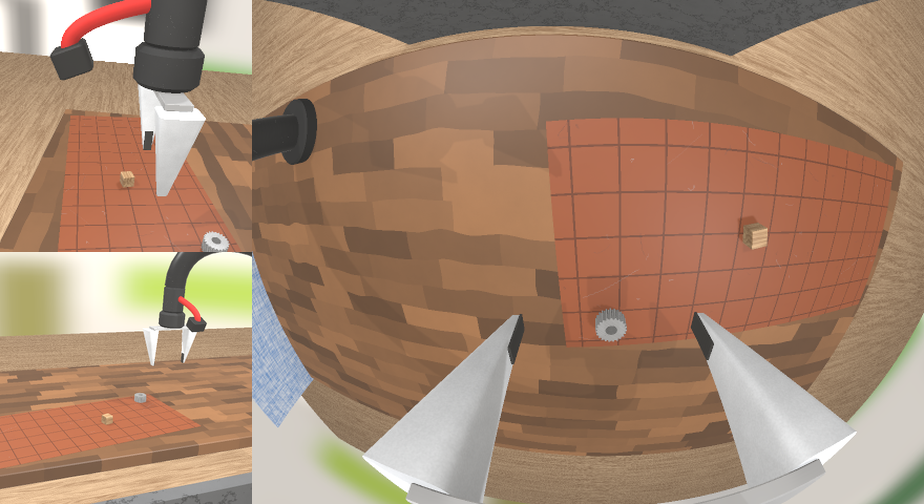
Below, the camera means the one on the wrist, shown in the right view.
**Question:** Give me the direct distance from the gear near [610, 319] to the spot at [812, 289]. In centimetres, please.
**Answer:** around 29.1 centimetres

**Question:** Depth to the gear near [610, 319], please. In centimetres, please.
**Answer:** around 26.9 centimetres

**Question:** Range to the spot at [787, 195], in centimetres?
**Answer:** around 23.3 centimetres

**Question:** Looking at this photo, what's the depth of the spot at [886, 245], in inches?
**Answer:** around 41.8 inches

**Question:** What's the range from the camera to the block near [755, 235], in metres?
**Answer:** around 0.231 metres

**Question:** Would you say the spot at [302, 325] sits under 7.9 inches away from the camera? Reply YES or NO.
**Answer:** NO

